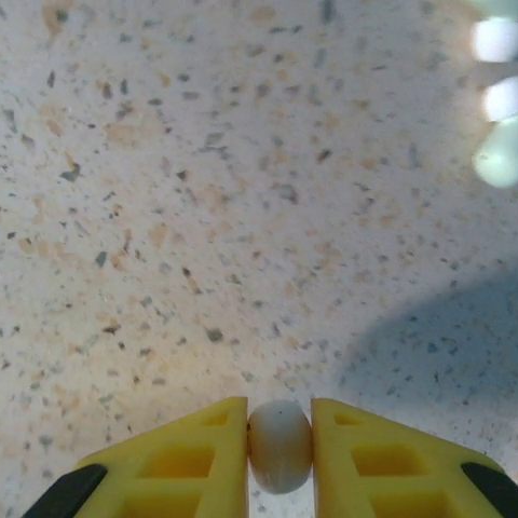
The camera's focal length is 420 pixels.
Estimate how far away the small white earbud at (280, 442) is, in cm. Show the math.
Actual size ≈ 1.9 cm
Opposite edges: (280, 400), (280, 493)
Size in the image = 493 − 400 = 93 px
Depth = focal length × actual size / size in the image = 420 × 1.9 / 93 = 8.6 cm
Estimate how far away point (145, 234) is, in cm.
8.5
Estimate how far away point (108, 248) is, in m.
0.083
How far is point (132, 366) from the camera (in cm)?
9.2
